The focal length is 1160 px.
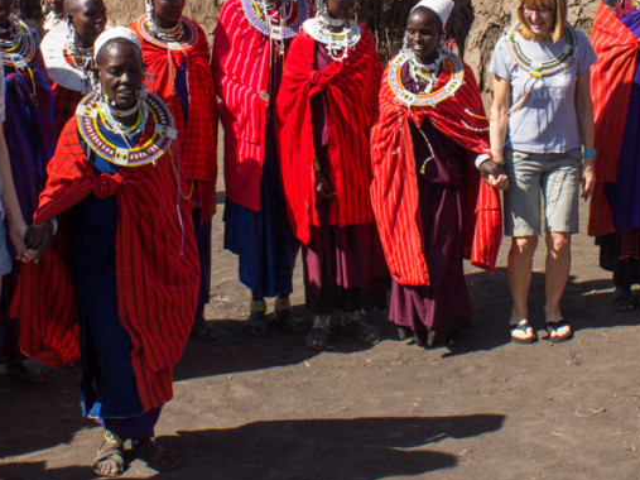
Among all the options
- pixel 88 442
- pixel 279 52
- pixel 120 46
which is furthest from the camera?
pixel 279 52

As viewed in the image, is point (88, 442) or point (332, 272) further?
point (332, 272)

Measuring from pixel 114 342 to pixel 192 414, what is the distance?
35.2 inches

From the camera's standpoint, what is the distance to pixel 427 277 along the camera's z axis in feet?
18.0

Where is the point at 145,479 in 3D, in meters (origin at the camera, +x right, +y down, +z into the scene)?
(-0.65, 0.90, 4.51)

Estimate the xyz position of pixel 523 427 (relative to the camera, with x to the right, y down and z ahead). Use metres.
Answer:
(0.84, 0.77, 4.78)

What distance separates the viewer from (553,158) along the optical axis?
549cm

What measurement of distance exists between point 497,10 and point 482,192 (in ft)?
13.5

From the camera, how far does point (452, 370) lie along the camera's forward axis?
545cm

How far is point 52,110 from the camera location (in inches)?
206

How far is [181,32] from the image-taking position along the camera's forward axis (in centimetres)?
560

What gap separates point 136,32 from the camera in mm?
5744

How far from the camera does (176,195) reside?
14.4ft

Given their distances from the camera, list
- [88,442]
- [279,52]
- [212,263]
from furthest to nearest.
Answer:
[212,263] > [279,52] > [88,442]

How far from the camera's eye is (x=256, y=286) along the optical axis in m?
5.99

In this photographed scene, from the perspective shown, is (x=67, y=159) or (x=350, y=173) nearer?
(x=67, y=159)

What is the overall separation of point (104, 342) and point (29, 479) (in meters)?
0.65

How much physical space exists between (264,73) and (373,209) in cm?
85

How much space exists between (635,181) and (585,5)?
3185mm

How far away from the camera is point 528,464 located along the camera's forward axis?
446cm

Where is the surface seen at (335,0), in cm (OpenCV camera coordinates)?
(7, -113, 547)

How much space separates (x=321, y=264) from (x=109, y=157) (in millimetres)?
1851

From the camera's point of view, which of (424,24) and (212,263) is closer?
(424,24)
